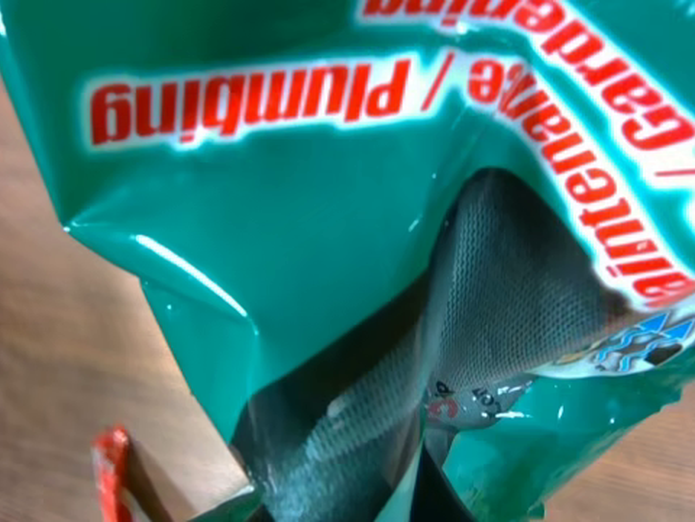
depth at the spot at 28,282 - 38.1 cm
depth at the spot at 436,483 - 6.4 cm
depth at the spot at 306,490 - 6.2 cm
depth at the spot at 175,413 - 32.8 cm
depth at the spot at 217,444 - 31.6 cm
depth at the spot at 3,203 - 39.4 cm
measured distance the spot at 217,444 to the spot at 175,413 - 3.8 cm
